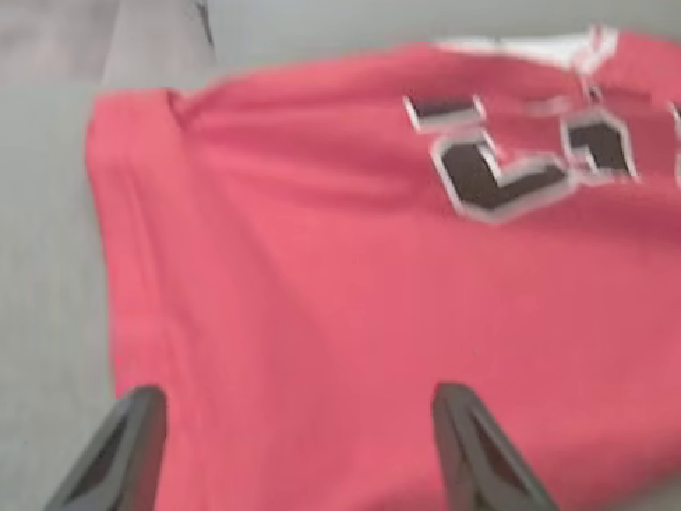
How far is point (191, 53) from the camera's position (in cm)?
177.6

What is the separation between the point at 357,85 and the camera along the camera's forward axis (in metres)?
0.294

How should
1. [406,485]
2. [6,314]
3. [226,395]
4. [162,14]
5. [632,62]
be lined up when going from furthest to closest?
[162,14]
[632,62]
[6,314]
[226,395]
[406,485]

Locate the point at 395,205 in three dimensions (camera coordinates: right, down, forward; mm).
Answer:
(20, -18, 266)

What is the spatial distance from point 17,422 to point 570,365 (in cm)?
15.9

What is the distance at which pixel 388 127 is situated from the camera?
27.6 cm

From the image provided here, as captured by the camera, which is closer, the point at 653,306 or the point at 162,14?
the point at 653,306

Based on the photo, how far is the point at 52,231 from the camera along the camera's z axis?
9.96 inches

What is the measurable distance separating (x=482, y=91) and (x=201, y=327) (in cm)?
15.7

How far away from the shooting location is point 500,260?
0.796ft

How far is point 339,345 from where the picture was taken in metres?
0.207

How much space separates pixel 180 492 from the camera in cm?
15.8

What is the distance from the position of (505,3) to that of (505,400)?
0.616m

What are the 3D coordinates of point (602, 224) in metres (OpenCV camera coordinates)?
(0.093, -0.010, 0.254)

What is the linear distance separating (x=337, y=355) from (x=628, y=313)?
0.096m

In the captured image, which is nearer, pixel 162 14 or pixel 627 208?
pixel 627 208

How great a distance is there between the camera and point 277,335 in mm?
201

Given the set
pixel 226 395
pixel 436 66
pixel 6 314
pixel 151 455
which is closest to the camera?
pixel 151 455

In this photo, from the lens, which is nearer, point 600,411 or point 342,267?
point 600,411

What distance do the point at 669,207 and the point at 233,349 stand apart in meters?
0.164

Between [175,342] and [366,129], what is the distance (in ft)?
0.403

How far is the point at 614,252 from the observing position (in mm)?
248

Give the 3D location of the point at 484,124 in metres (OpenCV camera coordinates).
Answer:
(0.055, -0.049, 0.277)
